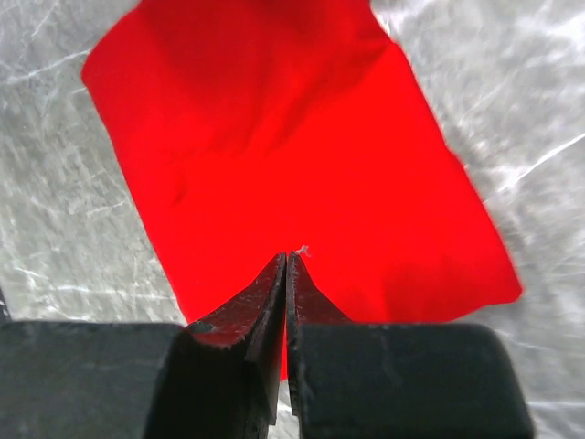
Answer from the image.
| deeper object, point 529,231 vs point 29,141 | Point 29,141 |
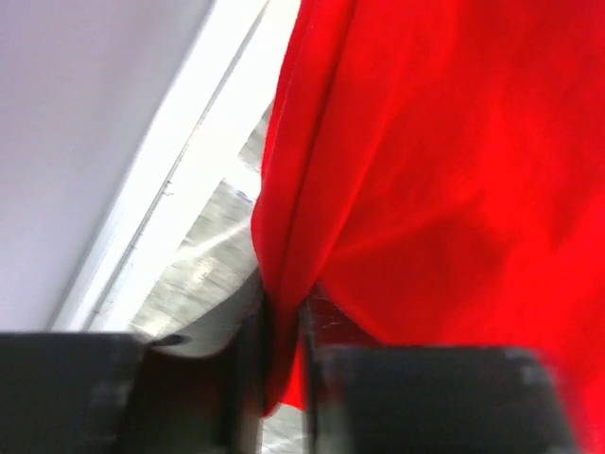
| deeper object, point 306,321 vs point 476,316 | Point 476,316 |
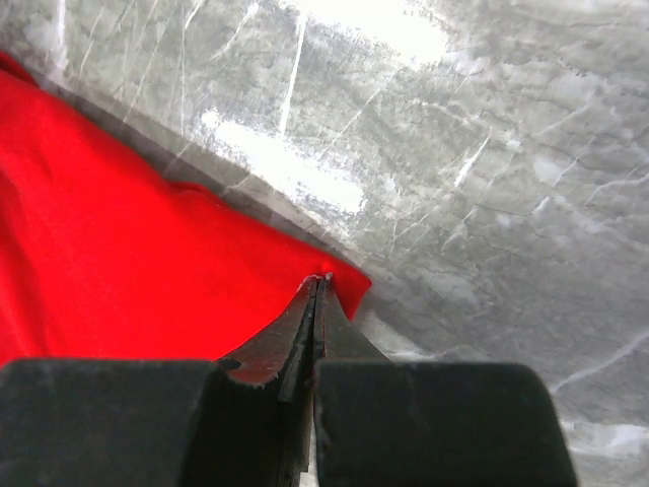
| deeper object, point 535,320 vs point 450,407 | Point 535,320 |
